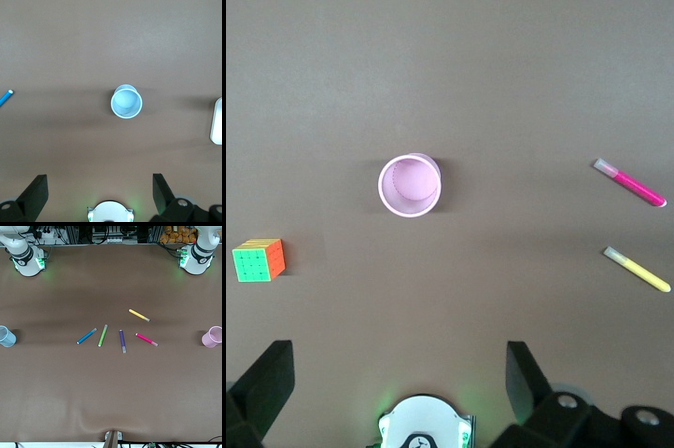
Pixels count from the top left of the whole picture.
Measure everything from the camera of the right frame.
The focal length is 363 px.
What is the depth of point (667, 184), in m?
0.577
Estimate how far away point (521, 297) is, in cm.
64.9
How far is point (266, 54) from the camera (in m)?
0.575
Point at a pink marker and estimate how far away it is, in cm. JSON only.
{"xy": [629, 183], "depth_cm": 57.2}
